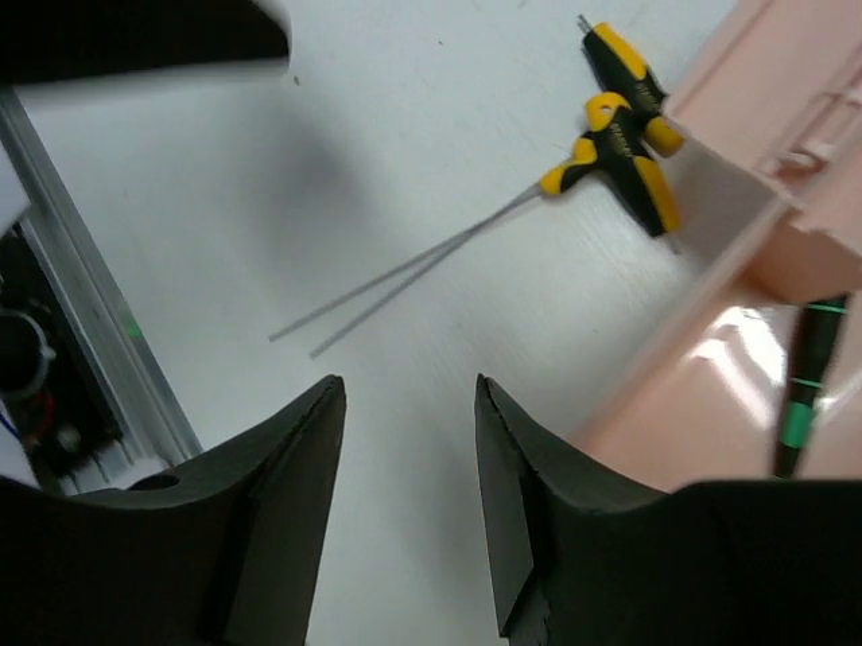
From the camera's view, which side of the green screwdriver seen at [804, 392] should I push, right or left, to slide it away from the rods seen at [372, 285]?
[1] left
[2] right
1
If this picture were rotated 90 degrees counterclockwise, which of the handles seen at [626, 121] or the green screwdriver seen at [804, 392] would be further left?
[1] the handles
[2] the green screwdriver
1
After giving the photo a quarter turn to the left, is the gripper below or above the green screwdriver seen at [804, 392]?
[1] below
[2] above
1
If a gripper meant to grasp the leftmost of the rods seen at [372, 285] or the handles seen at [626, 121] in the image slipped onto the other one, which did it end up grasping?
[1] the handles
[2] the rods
1
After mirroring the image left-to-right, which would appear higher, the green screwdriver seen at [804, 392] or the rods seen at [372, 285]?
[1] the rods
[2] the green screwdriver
1
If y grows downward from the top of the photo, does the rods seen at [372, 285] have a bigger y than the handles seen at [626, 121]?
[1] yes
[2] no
1
